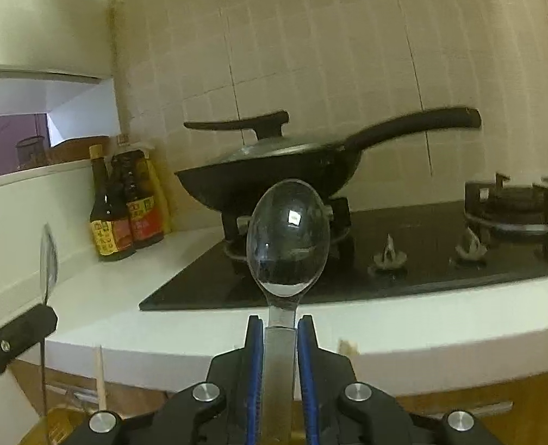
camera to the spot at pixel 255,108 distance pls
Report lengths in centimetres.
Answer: I'd say 81.1 centimetres.
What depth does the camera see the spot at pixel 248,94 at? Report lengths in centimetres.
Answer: Roughly 80.7 centimetres from the viewpoint.
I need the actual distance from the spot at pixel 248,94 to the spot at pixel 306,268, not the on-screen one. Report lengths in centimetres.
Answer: Estimated: 76.8 centimetres.
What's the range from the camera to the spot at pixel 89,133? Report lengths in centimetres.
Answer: The depth is 90.9 centimetres.
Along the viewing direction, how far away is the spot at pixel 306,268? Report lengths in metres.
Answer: Close to 0.125 metres.
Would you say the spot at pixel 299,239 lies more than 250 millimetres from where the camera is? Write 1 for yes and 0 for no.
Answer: 0
